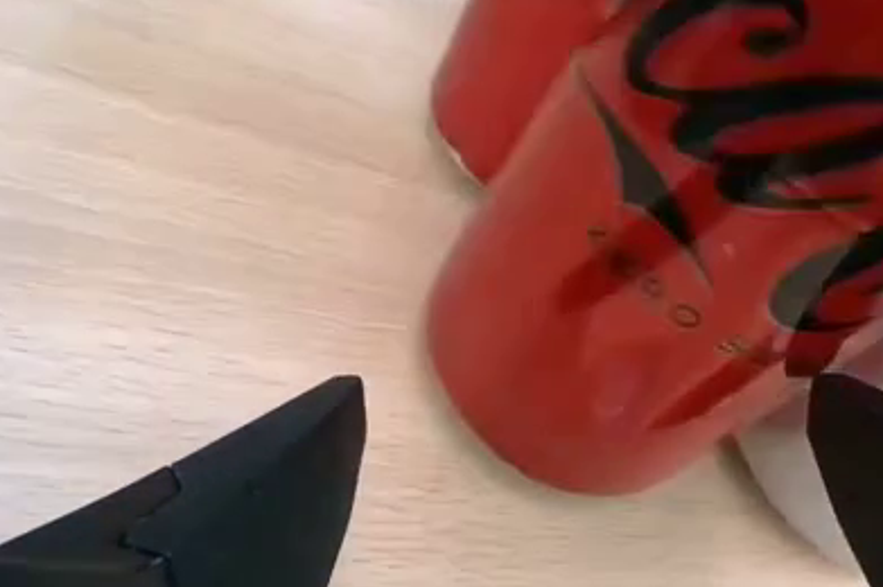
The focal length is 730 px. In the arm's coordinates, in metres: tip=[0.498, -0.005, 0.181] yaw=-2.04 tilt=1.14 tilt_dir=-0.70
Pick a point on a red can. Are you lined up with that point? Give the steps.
Red can: pixel (714, 204)
Going straight down, the gripper lands at: (494, 495)
Gap right in the picture ≈ -0.001 m
Gap up in the picture ≈ 0.009 m
Picture right, in the arm's axes = (cos(yaw), sin(yaw)) = (cos(-2.04), sin(-2.04)) = (-0.452, -0.892)
Picture up, in the arm's axes = (-sin(yaw), cos(yaw)) = (0.892, -0.452)
Move = gap right × picture right + gap up × picture up = -0.001 × (-0.452, -0.892) + 0.009 × (0.892, -0.452) = (0.008, -0.003) m
New position = tip + move = (0.498, -0.005) + (0.008, -0.003) = (0.506, -0.008) m
Length of the move = √(0.008² + (-0.003)²) = 0.009 m
Lined up (within 0.02 m)? 0.009 < 0.02, so yes
